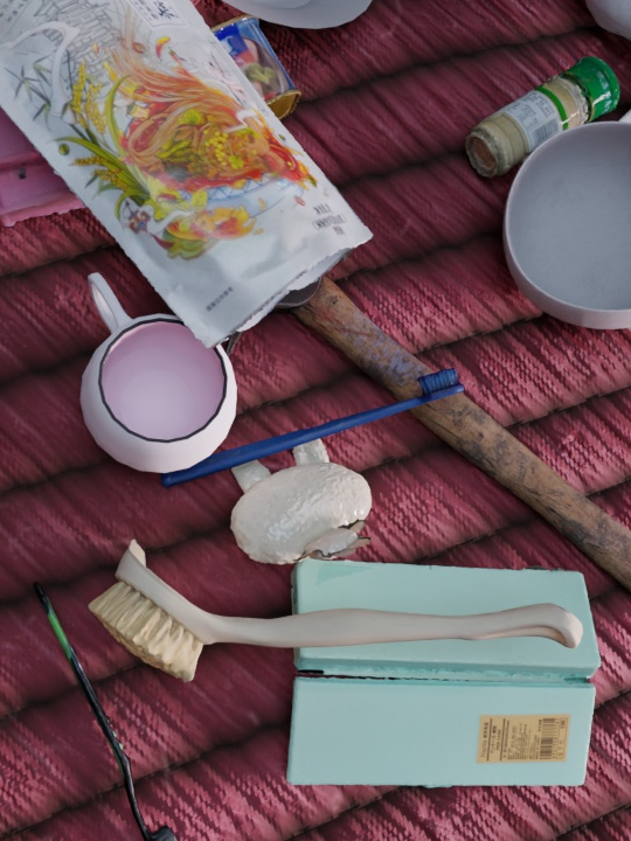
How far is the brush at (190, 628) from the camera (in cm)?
59.0
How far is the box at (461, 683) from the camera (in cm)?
64.3
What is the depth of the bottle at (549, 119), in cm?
72.7
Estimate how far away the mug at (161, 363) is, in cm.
62.4
